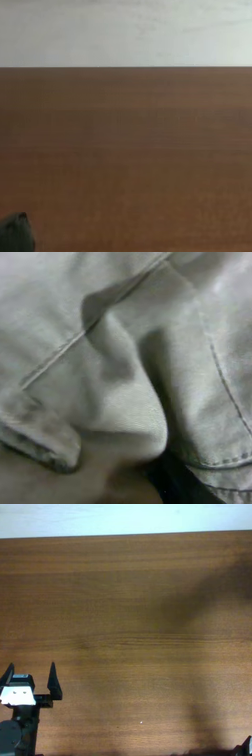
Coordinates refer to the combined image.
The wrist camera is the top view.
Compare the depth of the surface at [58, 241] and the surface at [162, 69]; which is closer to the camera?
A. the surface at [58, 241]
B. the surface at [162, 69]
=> A
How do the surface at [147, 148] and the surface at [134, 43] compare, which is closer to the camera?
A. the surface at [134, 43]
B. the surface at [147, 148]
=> B
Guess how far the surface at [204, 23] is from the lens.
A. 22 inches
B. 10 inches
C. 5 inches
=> A
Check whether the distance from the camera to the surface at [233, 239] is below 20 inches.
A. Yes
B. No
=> A
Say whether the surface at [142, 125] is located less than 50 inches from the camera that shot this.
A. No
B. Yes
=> B
